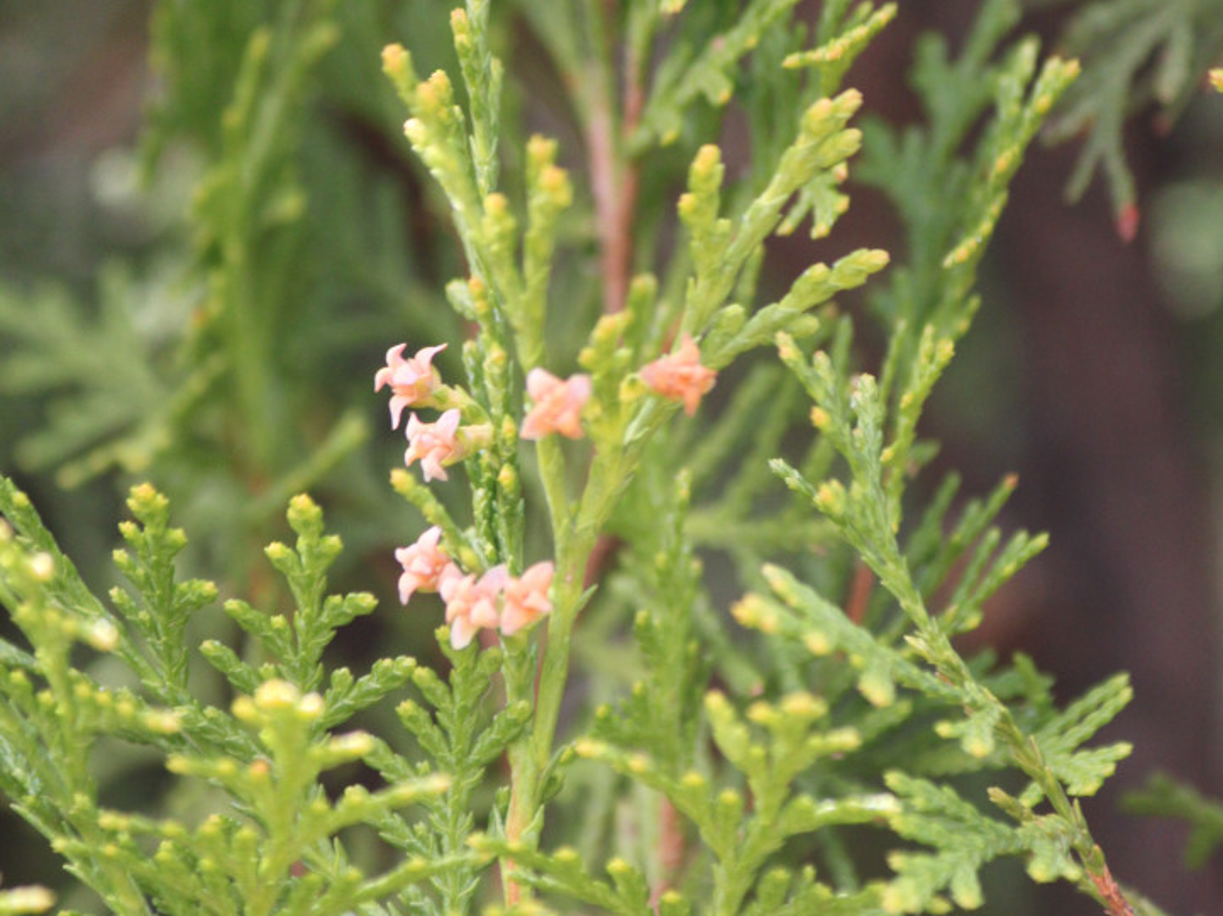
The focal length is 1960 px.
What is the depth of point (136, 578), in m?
0.098
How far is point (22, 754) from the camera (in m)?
0.097
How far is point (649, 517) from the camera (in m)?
0.123
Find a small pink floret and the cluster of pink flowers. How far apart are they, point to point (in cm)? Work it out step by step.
Small pink floret: pixel (409, 378), depth ≈ 9.8 cm
Cluster of pink flowers: pixel (466, 441), depth ≈ 9.8 cm
Gap across the image ≈ 0.4 cm
Depth gap = 9.8 - 9.8 = 0.0 cm
Distance = √(gap across the image² + depth gap²) = √(0.4² + 0.0²) = 0.4 cm
